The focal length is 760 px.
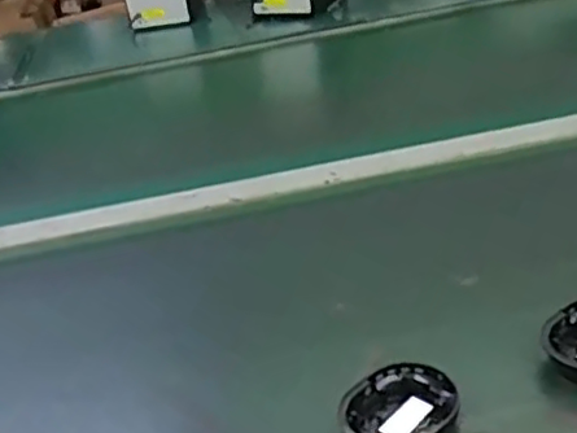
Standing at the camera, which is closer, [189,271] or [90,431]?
[90,431]

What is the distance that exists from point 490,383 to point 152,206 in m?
0.448

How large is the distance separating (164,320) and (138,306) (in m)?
0.042

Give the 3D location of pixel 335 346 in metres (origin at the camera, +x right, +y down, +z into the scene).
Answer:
(0.039, 0.109, 0.640)

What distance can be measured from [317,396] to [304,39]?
893 mm

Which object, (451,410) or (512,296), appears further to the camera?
(512,296)

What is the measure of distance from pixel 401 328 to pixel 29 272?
41.5 centimetres

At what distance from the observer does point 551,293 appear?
2.230 ft

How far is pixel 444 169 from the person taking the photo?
0.878 metres

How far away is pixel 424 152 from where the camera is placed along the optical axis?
891 millimetres

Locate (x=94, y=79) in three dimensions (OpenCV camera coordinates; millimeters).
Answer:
(-353, -248, 1366)

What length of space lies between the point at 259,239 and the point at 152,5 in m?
0.816

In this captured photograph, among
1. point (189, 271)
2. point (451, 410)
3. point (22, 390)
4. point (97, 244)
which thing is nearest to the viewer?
point (451, 410)

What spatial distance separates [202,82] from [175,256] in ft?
2.170

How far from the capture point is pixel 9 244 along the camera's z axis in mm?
851

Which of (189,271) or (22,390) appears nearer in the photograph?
(22,390)

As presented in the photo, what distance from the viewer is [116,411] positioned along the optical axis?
0.612m

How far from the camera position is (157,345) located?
2.233 ft

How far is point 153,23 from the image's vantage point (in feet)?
4.815

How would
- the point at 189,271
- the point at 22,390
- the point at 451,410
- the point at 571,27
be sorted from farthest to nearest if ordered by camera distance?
the point at 571,27
the point at 189,271
the point at 22,390
the point at 451,410

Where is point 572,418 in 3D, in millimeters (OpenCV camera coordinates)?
(203, 144, 551)

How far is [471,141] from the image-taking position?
891mm

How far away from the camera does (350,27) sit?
52.96 inches
